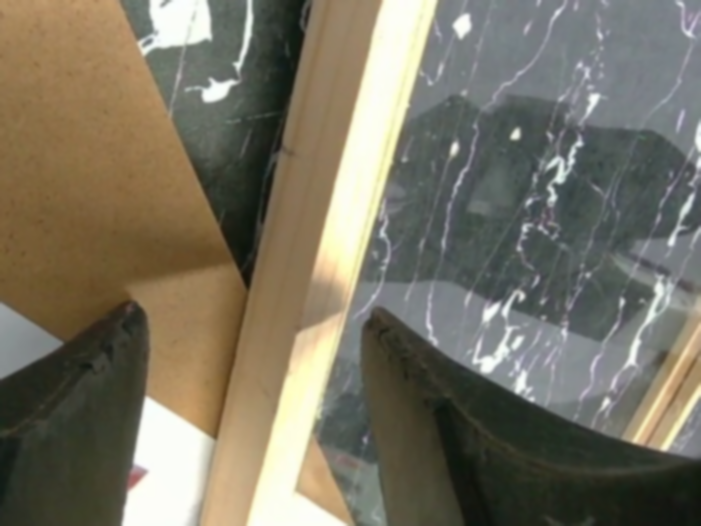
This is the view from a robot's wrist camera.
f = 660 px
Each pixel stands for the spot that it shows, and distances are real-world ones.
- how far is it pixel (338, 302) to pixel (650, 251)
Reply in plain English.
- The actual distance between pixel (338, 302) and pixel (650, 251) is close to 21.4 cm.
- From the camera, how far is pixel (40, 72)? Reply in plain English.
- From the lens, pixel (40, 72) is about 10.6 cm away.
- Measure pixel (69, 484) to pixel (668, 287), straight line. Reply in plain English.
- The actual distance between pixel (69, 484) and pixel (668, 287) is close to 33.9 cm.
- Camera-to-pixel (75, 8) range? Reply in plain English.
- In camera coordinates, pixel (75, 8) has a depth of 10.4 cm.
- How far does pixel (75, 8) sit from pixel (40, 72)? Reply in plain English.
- A string stretched from pixel (40, 72) to pixel (75, 8) would measure 1.2 cm.
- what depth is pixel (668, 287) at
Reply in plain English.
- From the viewpoint of this photo, pixel (668, 287) is 36.0 cm away.
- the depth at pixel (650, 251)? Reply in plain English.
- The camera sees pixel (650, 251) at a depth of 32.0 cm.
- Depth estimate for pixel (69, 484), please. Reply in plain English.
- The distance between the lens and pixel (69, 484) is 8.6 cm.
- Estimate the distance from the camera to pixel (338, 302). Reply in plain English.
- Pixel (338, 302) sits 15.7 cm from the camera.
